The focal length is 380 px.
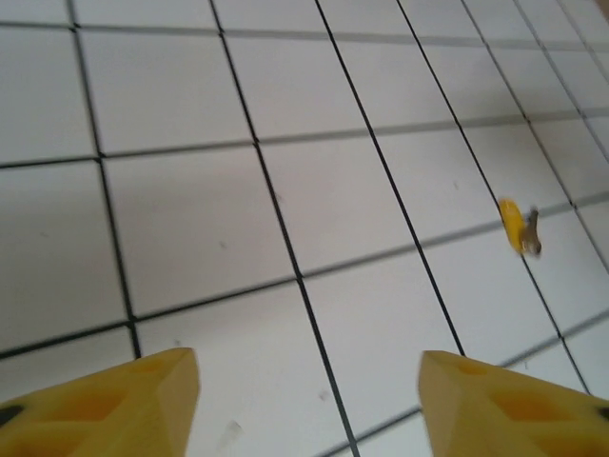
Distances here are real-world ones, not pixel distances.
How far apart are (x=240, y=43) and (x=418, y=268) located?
22.0 cm

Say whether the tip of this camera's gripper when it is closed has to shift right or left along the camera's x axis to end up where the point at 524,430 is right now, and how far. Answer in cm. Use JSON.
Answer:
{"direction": "right", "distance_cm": 3.3}

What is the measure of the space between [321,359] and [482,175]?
225mm

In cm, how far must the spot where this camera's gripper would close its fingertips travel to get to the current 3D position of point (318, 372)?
13.9

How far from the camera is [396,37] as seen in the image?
14.32 inches

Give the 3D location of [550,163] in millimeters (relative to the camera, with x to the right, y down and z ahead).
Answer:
(250, -68, 376)

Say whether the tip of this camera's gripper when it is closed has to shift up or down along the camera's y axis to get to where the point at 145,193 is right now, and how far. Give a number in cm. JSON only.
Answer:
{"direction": "up", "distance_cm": 5.6}

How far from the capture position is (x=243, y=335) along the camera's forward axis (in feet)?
0.71

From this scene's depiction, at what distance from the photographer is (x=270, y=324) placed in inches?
8.80

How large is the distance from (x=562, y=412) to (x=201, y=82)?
272 millimetres

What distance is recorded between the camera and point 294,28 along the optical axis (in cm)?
32.0

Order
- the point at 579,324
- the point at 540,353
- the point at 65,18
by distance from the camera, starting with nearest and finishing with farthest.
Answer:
the point at 65,18
the point at 540,353
the point at 579,324

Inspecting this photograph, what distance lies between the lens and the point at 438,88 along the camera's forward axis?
35.7cm

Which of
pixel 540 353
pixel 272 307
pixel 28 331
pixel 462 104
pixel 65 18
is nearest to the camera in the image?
pixel 28 331

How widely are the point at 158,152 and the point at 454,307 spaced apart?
0.23 metres

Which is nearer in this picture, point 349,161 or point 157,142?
point 157,142

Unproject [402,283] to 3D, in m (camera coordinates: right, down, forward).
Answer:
(0.071, 0.037, 0.265)

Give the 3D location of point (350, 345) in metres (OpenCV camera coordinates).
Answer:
(0.030, 0.072, 0.236)

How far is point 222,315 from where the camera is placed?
21.6 centimetres

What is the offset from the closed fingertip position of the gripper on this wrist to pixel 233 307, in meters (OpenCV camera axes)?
(-0.042, 0.011, 0.126)

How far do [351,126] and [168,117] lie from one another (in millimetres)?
139

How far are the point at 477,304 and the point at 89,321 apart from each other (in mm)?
256

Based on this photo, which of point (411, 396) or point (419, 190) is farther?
point (419, 190)

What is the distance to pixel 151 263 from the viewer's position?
21.3 cm

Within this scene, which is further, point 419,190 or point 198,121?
point 419,190

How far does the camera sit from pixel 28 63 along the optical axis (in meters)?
0.23

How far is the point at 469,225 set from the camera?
30.7cm
